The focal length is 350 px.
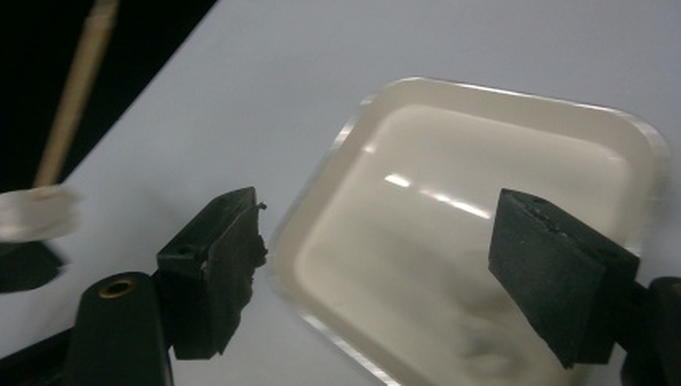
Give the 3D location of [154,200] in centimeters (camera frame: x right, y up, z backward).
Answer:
(-16.0, -0.7, -30.1)

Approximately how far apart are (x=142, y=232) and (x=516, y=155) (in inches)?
11.11

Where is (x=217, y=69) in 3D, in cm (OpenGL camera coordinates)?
(-12.8, 12.8, -36.4)

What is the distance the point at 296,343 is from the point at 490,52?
211 millimetres

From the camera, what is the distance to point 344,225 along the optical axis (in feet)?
0.675

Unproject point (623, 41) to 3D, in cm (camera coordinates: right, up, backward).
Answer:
(15.3, 8.2, -18.7)

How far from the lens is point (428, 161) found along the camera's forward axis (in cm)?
20.2

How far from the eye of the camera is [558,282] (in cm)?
7.6

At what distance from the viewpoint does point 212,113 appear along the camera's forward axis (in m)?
0.328

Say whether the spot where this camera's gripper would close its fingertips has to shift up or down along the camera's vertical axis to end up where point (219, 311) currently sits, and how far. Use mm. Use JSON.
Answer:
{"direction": "down", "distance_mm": 18}

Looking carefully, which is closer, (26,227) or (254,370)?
(26,227)

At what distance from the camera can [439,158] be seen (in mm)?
200

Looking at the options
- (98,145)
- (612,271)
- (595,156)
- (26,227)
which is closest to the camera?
(612,271)

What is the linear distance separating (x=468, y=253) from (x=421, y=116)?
0.093 meters

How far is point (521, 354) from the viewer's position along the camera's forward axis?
0.457 ft

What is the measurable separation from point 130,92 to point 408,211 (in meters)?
0.458

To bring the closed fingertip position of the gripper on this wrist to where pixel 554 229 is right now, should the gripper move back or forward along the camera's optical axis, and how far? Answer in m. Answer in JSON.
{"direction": "back", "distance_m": 0.035}

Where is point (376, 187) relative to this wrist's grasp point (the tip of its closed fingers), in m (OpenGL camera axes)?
(0.013, 0.010, -0.096)

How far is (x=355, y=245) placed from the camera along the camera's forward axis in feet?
0.645

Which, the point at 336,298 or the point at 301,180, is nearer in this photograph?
the point at 336,298

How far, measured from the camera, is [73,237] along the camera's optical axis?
331mm

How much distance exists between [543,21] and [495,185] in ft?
0.391

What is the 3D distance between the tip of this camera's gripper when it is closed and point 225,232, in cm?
5.0

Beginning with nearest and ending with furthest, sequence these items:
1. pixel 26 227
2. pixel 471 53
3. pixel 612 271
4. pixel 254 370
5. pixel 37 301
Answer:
pixel 612 271
pixel 26 227
pixel 254 370
pixel 471 53
pixel 37 301

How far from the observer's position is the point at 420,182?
19.8cm

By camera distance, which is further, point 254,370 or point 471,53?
point 471,53
